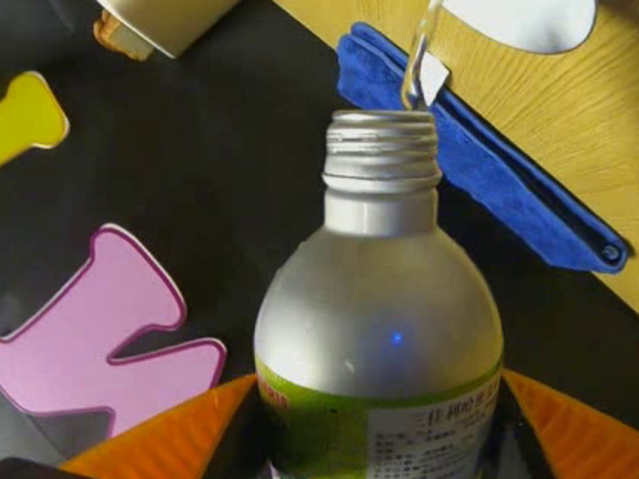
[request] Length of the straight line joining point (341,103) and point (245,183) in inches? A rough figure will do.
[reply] 6
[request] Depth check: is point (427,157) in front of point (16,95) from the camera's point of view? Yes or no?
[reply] yes
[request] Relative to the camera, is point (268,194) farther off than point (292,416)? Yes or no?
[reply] yes
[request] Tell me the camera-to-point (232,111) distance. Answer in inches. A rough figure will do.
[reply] 21
